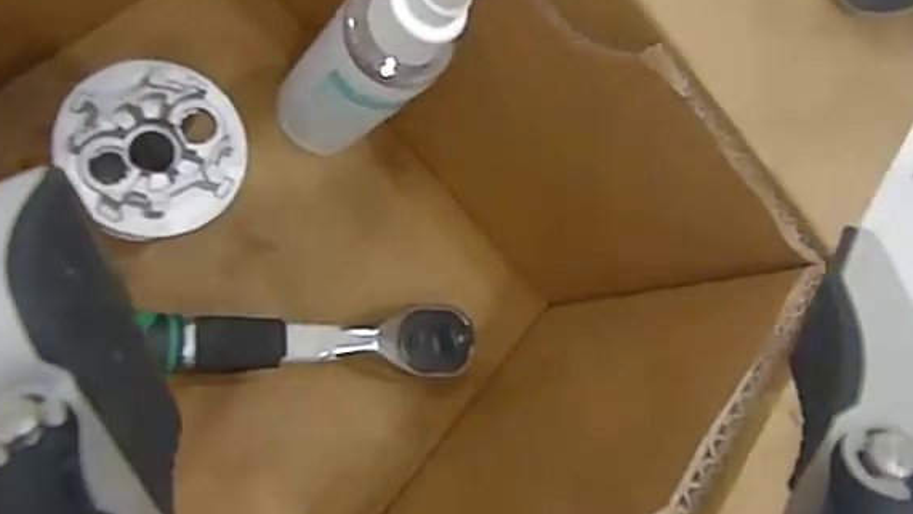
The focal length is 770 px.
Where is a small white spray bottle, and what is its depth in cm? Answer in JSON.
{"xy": [385, 47], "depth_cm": 24.0}
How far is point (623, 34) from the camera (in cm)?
23.0
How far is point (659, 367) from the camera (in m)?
0.248
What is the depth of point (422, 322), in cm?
31.2
